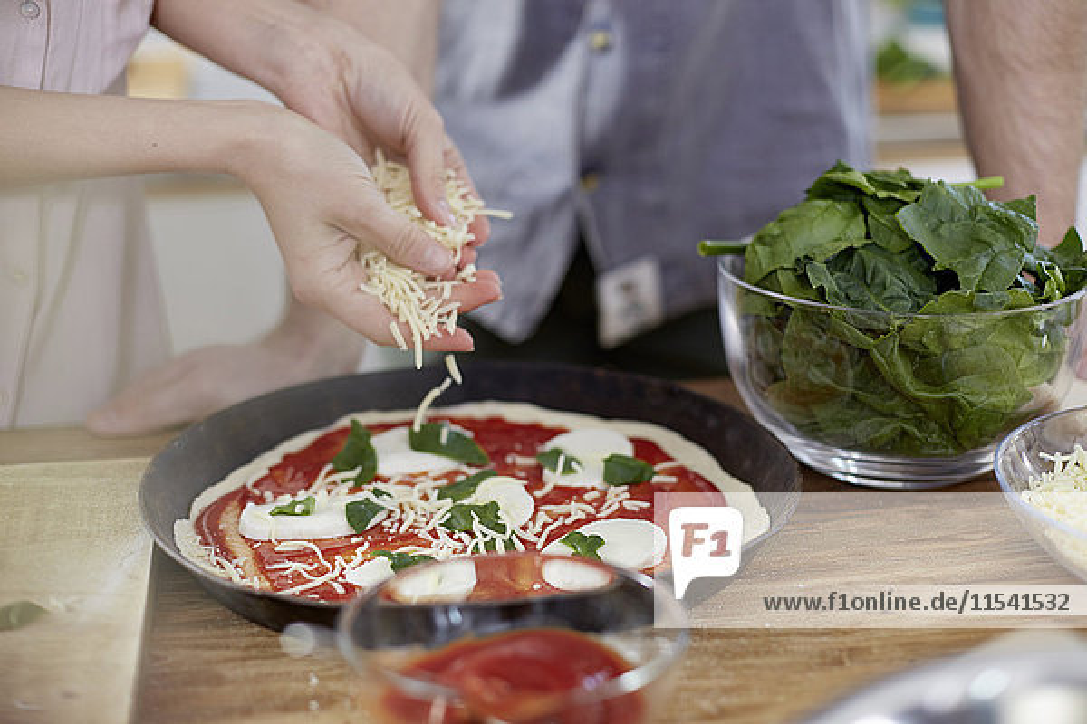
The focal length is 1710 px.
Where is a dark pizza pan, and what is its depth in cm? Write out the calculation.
Pixel: (406, 393)
Opposite edges: (145, 480), (765, 431)
Size in the image = √((765 - 145)² + (480 - 431)²) = 622 px
Real size ≈ 31.1 cm
Depth = focal length × real size / size in the image = 1710 × 31.1 / 622 = 85.5 cm
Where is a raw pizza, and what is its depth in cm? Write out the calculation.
Pixel: (452, 500)
Opposite edges: (180, 522), (745, 484)
Size in the image = √((745 - 180)² + (522 - 484)²) = 566 px
Real size ≈ 26.5 cm
Depth = focal length × real size / size in the image = 1710 × 26.5 / 566 = 80.1 cm
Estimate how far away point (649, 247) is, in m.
1.118
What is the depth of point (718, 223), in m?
1.123
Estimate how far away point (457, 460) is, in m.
0.841
